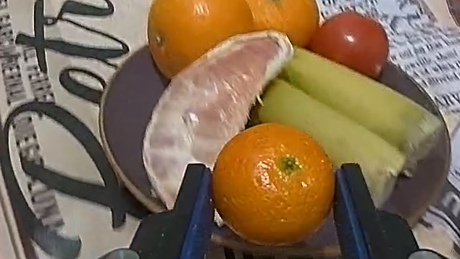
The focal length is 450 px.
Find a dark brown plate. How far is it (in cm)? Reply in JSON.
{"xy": [124, 115], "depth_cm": 22.2}
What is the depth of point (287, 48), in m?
0.227
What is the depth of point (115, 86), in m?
0.236
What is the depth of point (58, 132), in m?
0.221
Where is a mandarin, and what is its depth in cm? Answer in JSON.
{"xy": [273, 184], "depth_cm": 10.8}
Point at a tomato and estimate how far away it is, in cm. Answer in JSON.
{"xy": [351, 44], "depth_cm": 27.0}
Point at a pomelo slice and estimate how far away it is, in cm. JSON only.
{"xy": [214, 96], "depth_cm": 20.1}
